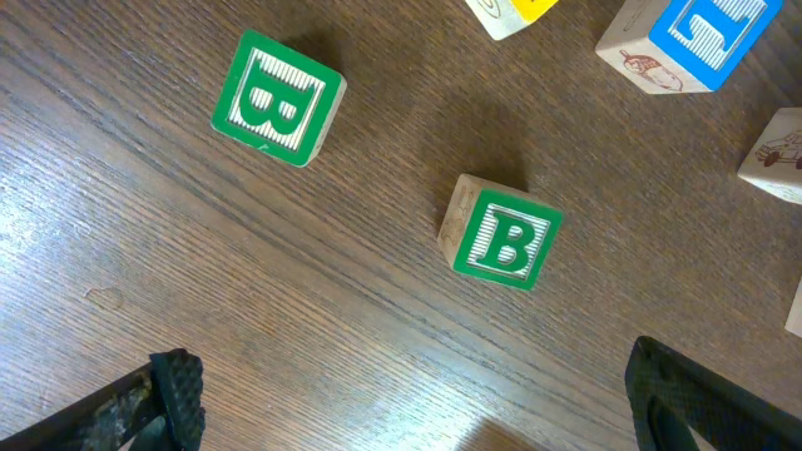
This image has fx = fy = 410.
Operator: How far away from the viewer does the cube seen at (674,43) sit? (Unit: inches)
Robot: 4.8 in.
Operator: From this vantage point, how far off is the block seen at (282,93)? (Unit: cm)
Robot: 11.7 cm.
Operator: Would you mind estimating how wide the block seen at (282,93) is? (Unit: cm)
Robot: 3.1 cm.
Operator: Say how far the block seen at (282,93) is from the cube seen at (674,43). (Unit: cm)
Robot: 11.8 cm.
